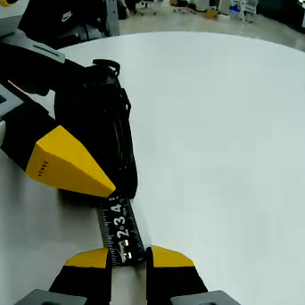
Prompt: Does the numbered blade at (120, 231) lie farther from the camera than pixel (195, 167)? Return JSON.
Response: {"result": false}

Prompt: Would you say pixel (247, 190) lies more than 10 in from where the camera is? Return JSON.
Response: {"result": false}

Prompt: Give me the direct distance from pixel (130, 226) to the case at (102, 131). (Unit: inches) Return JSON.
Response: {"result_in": 2.5}

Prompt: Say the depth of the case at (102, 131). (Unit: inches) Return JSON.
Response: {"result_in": 4.5}

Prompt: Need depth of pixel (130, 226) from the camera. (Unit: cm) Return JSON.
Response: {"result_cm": 11.3}

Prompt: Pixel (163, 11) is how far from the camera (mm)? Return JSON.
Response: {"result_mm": 3169}

